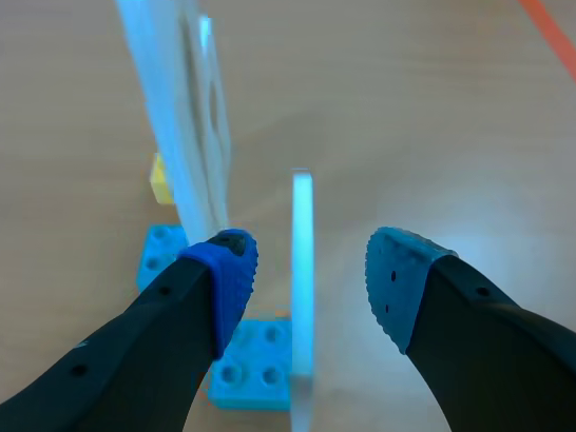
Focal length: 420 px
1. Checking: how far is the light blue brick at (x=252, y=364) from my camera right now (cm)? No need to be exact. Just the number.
16
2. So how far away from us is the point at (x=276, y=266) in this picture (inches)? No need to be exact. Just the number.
8
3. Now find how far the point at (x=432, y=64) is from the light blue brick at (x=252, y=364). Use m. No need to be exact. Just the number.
0.27
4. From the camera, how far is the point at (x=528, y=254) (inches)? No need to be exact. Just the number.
9
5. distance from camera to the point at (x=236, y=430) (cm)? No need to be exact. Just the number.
16
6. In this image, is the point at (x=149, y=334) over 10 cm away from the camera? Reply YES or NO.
NO
